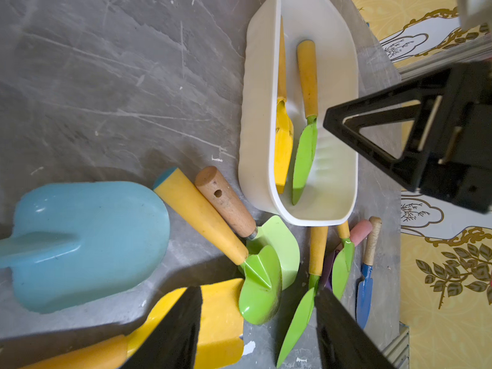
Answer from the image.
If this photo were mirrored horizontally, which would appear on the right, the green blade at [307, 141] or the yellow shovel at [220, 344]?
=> The yellow shovel.
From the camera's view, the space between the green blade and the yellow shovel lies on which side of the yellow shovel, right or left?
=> Right.
